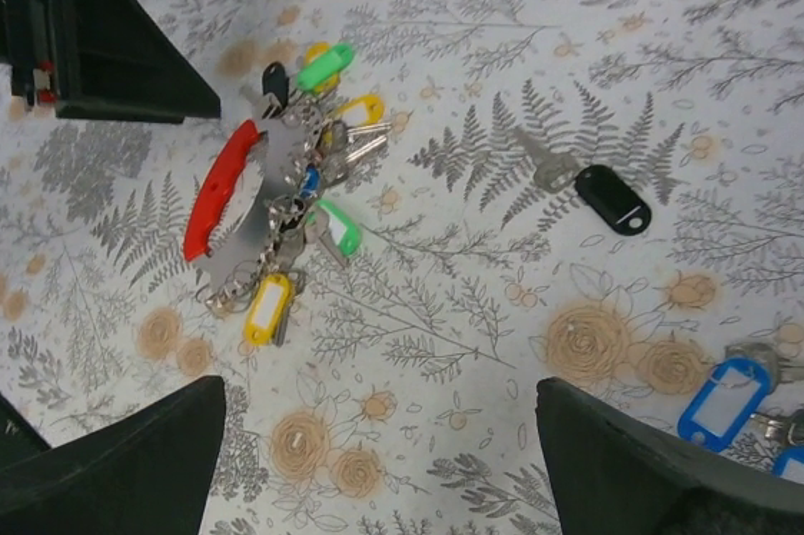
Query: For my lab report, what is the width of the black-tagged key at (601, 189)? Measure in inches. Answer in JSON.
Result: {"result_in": 0.8}
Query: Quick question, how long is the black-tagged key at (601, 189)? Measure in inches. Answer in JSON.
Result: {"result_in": 1.8}
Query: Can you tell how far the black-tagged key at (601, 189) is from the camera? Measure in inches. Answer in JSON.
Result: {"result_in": 11.9}
